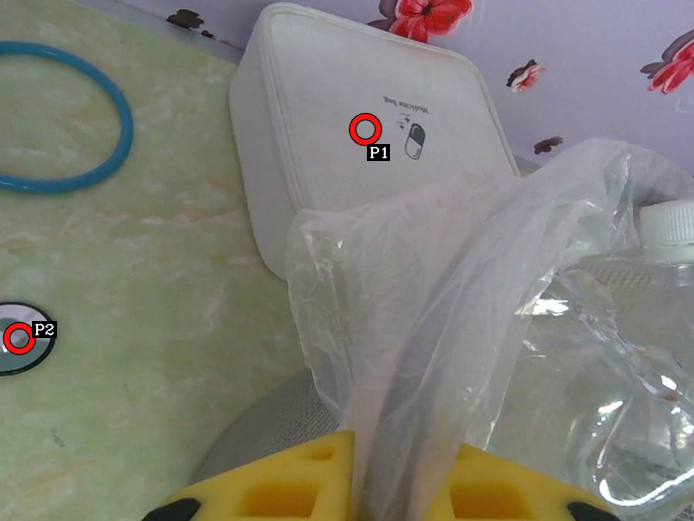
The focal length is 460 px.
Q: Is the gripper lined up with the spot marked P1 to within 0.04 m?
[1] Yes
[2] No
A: [1]
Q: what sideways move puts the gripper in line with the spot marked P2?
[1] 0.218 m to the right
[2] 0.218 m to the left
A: [2]
